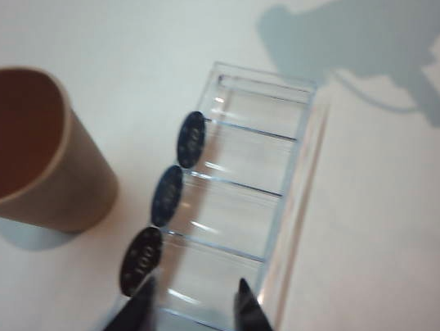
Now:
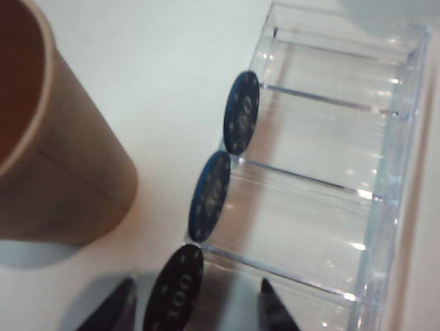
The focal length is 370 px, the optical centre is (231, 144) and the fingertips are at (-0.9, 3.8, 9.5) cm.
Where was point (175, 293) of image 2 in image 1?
[141, 258]
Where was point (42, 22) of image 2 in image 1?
[63, 92]
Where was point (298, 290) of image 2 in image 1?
[226, 257]
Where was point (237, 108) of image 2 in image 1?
[186, 136]
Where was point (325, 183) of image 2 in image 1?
[248, 187]
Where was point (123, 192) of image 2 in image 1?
[107, 194]
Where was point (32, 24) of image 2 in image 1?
[54, 90]
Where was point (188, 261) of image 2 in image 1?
[150, 237]
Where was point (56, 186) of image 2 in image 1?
[67, 188]
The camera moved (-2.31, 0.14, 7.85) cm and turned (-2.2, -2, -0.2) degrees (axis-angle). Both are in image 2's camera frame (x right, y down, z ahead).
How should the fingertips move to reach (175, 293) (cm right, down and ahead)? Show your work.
Match in image 1: (141, 258)
Lens distortion: small
Without the rotation = (141, 258) rotated by (2.2, 2, 0.2) degrees = (155, 242)
Shift in y = 242 - 293 = -51 px
Pixels from centre = 242 - 144 = 98 px
Depth = (focal length * move down - pixels from centre * move ahead) / shift = (370 * 0.14 - 98 * 7.85) / (-51) = (51.8 - 769.3) / (-51) = -717.5 / (-51) = 14.1 cm
Right of the camera = (x - centre x) * depth / focal length = (175 - 231) * 14.1 / 370 = -2.1 cm
Down from the camera = (y - centre y) * depth / focal length = (293 - 144) * 14.1 / 370 = 5.7 cm
From the fingertips = (right, down, depth) - fingertips = (-2.1, 5.7, 14.1) - (-0.9, 3.8, 9.5) = (-1.2, 1.9, 4.6) cm
Between the fingers? no
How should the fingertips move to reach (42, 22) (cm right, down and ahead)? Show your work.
Match in image 1: (63, 92)
Lens distortion: small
Without the rotation = (63, 92) rotated by (2.2, 2, 0.2) degrees = (78, 78)
Shift in y = 78 - 22 = 56 px
Pixels from centre = 78 - 144 = -66 px
Depth = (focal length * move down - pixels from centre * move ahead) / shift = (370 * 0.14 - (-66) * 7.85) / 56 = (51.8 - (-518.1)) / 56 = 569.9 / 56 = 10.2 cm
Right of the camera = (x - centre x) * depth / focal length = (42 - 231) * 10.2 / 370 = -5.2 cm
Down from the camera = (y - centre y) * depth / focal length = (22 - 144) * 10.2 / 370 = -3.4 cm
From the fingertips = (right, down, depth) - fingertips = (-5.2, -3.4, 10.2) - (-0.9, 3.8, 9.5) = (-4.3, -7.2, 0.7) cm
Between the fingers? no
